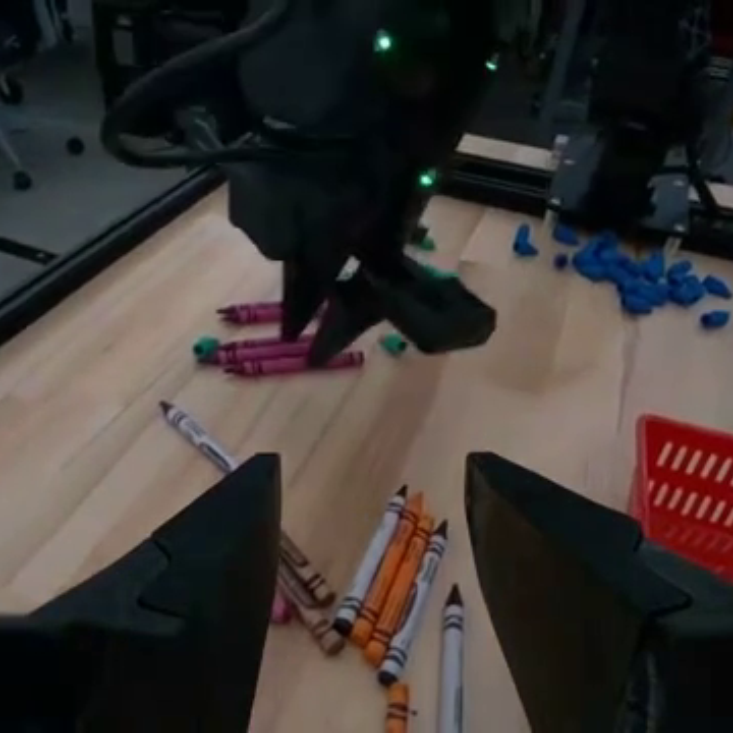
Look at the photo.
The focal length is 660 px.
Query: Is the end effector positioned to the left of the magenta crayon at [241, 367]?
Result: No.
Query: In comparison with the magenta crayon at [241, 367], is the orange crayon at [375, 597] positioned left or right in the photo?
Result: Right.
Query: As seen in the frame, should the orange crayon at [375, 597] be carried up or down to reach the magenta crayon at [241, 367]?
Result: Up.
